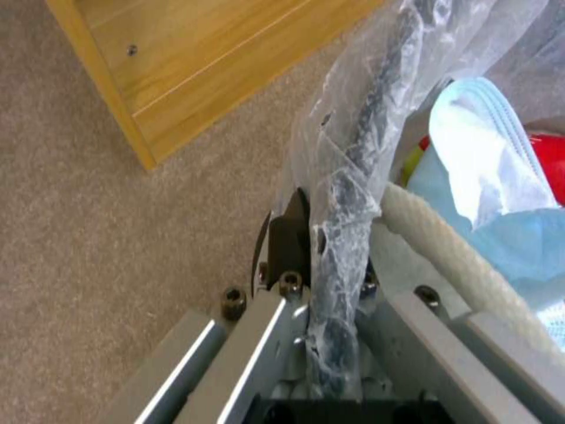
### Let me know the depth of the surface at (275, 143). Use a full sentence.
The z-distance from the camera to the surface at (275, 143) is 0.416m.

### Let me know the depth of the surface at (120, 283). Use a full sentence.
The z-distance from the camera to the surface at (120, 283) is 0.355m.

### Let me know the depth of the surface at (34, 325). Use a full sentence.
The z-distance from the camera to the surface at (34, 325) is 0.335m.

### Let me know the depth of the surface at (23, 50). Use a full sentence.
The z-distance from the camera to the surface at (23, 50) is 0.439m.

